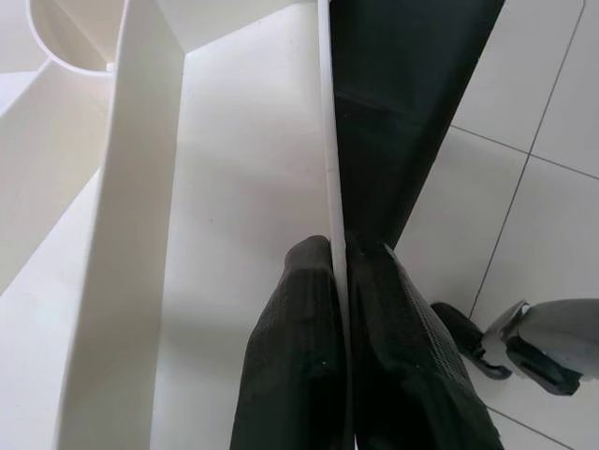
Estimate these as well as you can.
Prompt: Camera-to-spot at pixel <39, 297> range?
Response: 176 millimetres

Prompt: What's the straight distance from the spot at pixel <233, 157> over to the spot at pixel <564, 142>?
Response: 928 millimetres

Prompt: For this photo, is the spot at pixel <233, 157> or the spot at pixel <524, 357> closer to the camera?
Response: the spot at pixel <233, 157>

Prompt: Need depth of the spot at pixel <428, 160> from the camera.
Response: 166 millimetres

